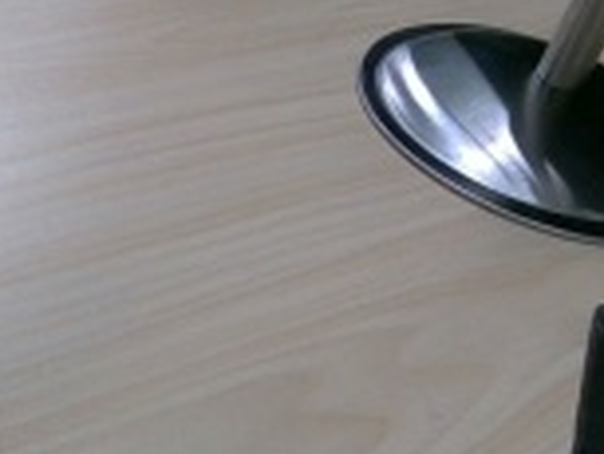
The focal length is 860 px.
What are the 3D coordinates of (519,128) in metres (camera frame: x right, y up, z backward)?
(0.078, 0.035, -0.335)

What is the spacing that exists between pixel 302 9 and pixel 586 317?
0.628 ft

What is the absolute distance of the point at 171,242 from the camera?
25.3 cm

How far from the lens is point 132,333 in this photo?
0.222 metres

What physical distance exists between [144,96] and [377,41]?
121 millimetres

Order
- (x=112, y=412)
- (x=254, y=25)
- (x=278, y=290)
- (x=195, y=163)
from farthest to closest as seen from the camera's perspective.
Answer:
(x=254, y=25)
(x=195, y=163)
(x=278, y=290)
(x=112, y=412)

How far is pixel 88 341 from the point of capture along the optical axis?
0.706 feet

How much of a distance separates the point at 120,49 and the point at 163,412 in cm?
17.3

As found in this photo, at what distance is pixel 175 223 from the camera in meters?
0.260

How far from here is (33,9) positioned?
0.337 metres

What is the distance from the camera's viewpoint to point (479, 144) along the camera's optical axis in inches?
12.83

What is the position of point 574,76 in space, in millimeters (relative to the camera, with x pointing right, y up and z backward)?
(100, 56, -348)

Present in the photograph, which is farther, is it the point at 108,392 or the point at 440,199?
the point at 440,199

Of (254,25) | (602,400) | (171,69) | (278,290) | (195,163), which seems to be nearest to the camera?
(602,400)

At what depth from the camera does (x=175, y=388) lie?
0.211m

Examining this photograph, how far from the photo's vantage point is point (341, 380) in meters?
0.229

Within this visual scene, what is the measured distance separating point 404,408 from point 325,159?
10.7 cm

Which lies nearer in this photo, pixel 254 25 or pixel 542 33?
pixel 254 25

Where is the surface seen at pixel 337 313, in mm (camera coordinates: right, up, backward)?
(9, -25, -248)

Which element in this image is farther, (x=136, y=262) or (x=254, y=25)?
(x=254, y=25)

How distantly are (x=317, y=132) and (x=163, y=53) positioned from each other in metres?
0.069

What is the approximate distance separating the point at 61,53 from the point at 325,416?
17.9 cm

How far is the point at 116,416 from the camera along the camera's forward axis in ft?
0.655
